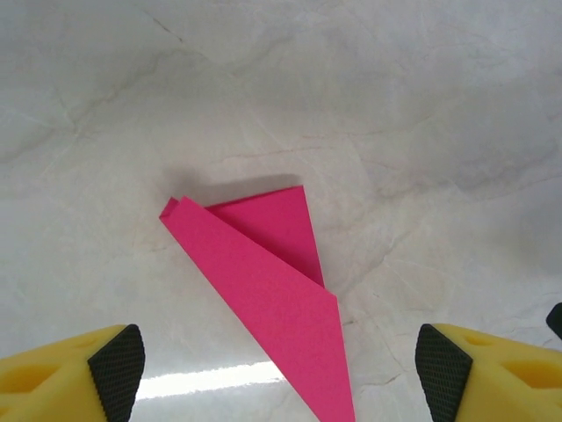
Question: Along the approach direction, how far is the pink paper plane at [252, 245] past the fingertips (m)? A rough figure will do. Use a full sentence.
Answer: The remaining forward travel before the fingers are even with the pink paper plane at [252, 245] is 0.08 meters.

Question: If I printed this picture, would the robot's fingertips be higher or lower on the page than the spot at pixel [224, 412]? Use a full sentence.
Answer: In the picture, the robot's fingertips appear higher than the spot at pixel [224, 412].

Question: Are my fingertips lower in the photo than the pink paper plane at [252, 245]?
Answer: Yes.

